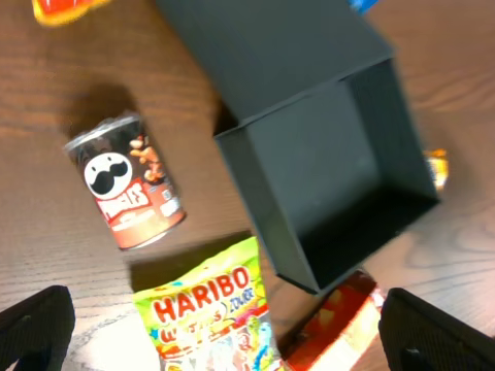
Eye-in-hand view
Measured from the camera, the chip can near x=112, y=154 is 0.27m away.
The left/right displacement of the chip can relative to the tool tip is 0.09m left.
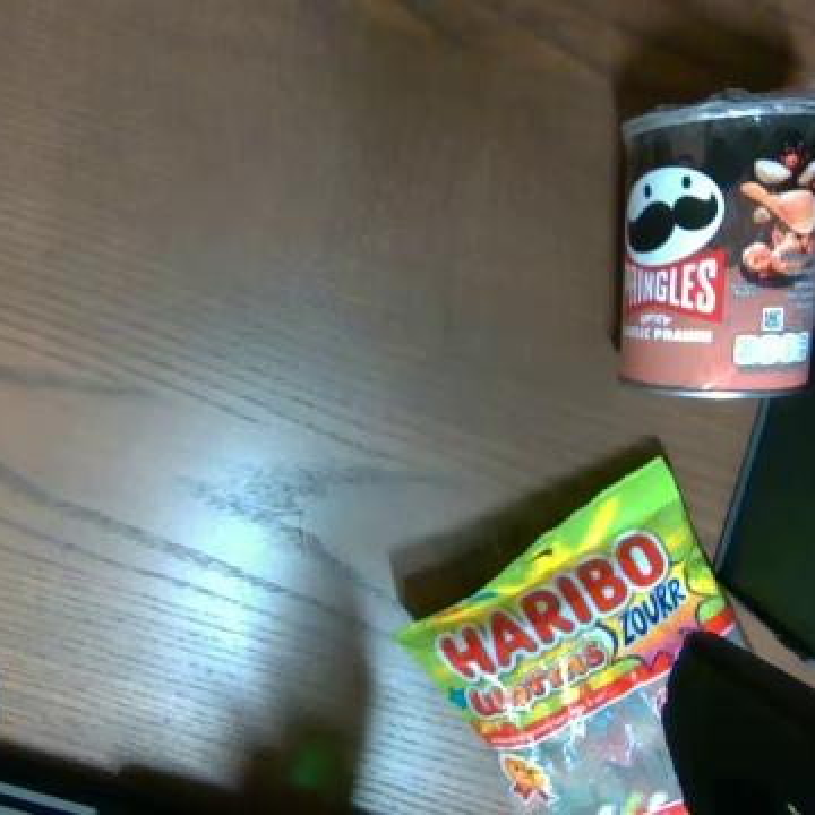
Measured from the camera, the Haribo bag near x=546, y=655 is 0.32m away.
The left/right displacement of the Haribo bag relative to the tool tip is 0.10m right.
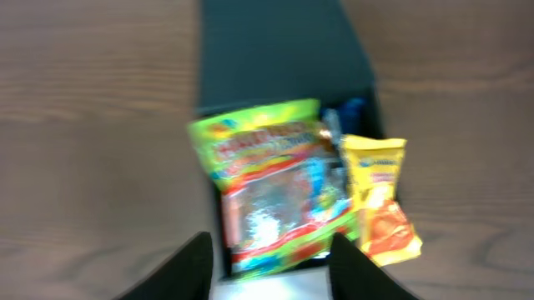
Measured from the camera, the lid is 0.33m away.
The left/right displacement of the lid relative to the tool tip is 0.02m right.
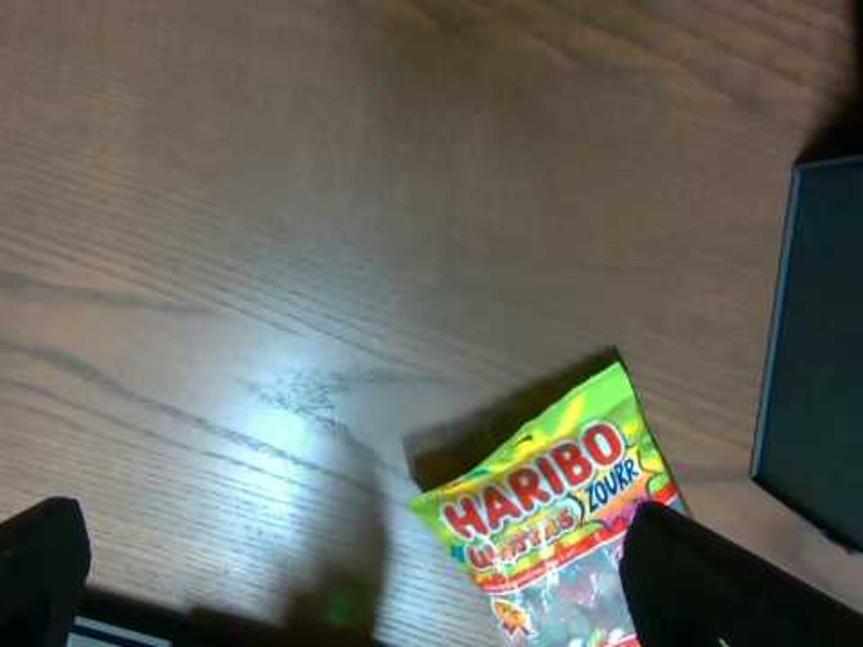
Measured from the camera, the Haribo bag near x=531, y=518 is 0.32m away.
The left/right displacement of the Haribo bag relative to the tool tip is 0.10m right.
